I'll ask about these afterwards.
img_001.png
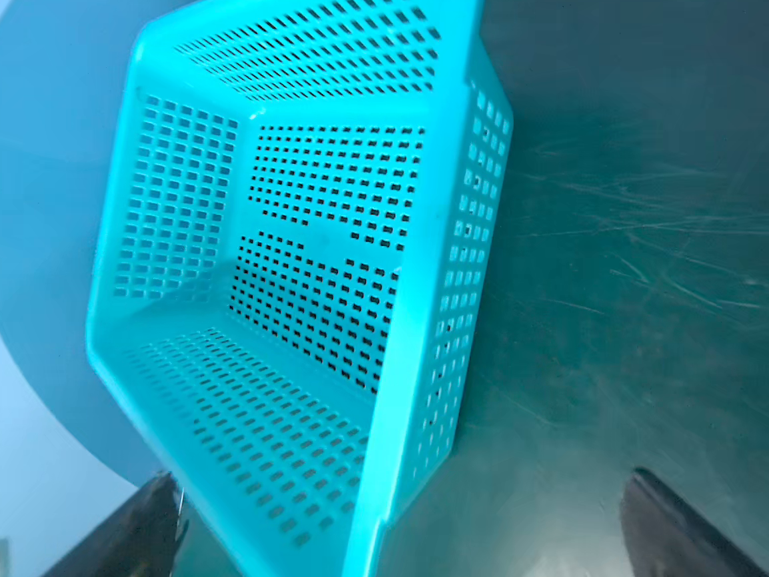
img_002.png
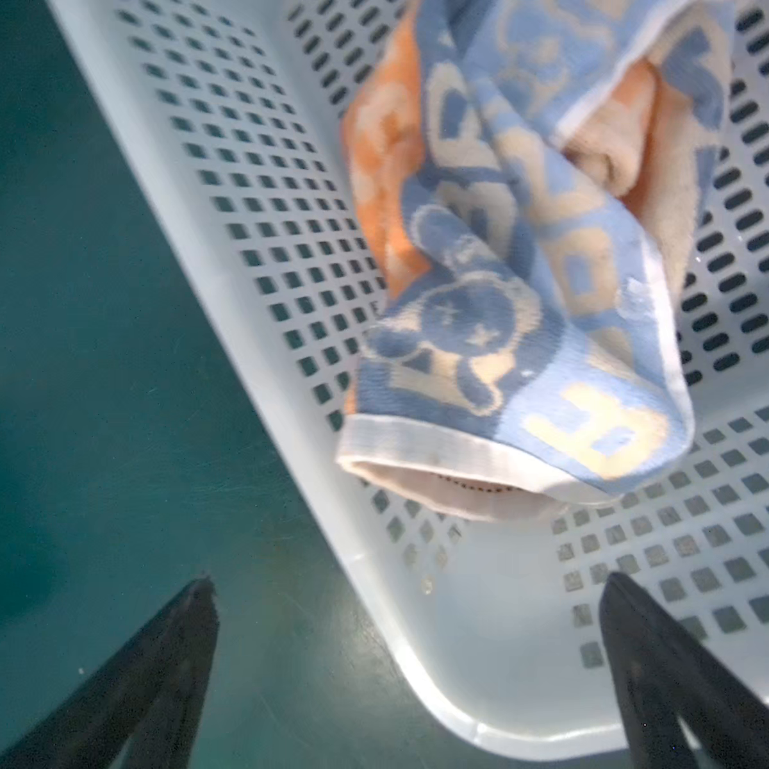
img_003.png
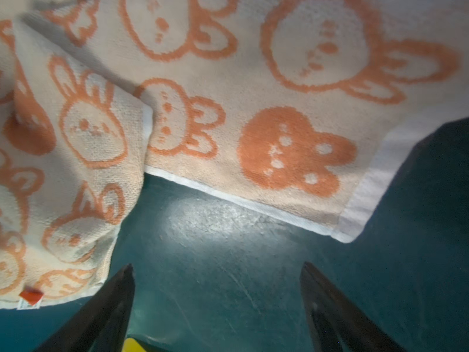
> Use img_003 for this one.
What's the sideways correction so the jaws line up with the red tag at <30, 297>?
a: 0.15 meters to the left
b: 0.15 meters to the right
a: 0.15 meters to the left
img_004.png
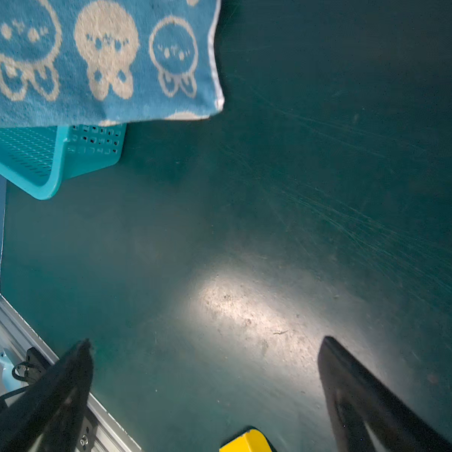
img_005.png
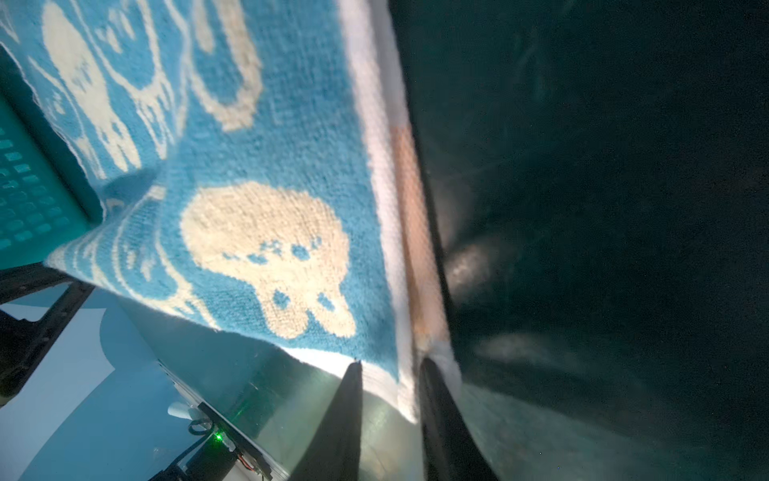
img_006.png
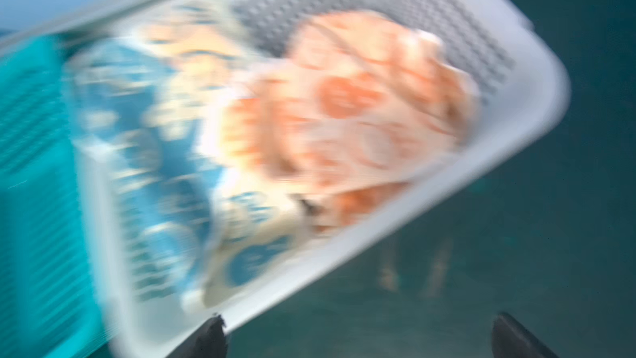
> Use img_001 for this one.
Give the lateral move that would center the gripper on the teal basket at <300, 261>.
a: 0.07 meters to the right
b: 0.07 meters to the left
b: 0.07 meters to the left
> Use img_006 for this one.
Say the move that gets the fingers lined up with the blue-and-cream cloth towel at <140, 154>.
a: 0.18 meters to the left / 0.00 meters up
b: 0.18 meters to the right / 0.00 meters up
a: 0.18 meters to the left / 0.00 meters up
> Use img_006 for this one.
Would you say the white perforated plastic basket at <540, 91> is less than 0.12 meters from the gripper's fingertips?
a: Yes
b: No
b: No
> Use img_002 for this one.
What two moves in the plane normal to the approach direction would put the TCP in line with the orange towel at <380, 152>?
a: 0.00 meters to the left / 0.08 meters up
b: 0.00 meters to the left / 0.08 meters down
a: 0.00 meters to the left / 0.08 meters up
